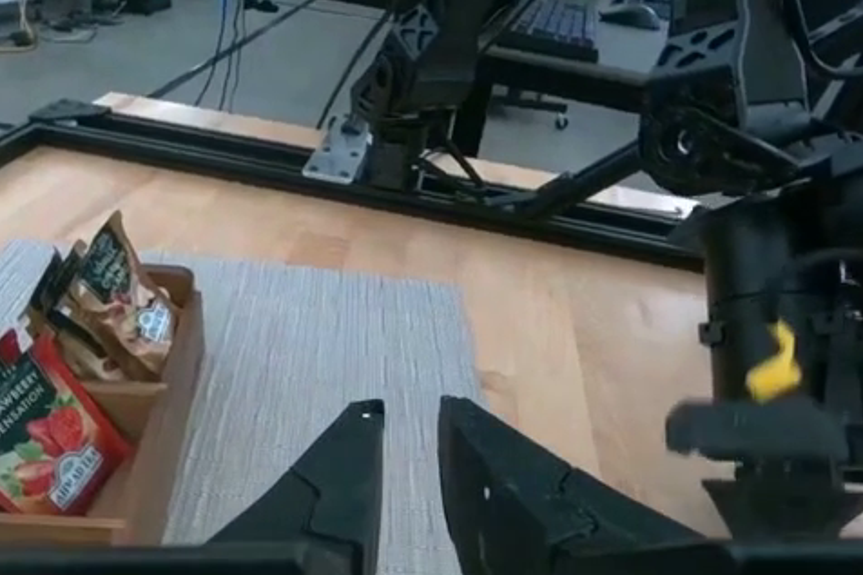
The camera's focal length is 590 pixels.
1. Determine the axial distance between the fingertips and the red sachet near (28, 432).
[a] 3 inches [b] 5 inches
[b]
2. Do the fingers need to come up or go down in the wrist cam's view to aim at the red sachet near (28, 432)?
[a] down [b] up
[a]
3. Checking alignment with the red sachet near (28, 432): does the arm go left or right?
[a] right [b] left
[b]
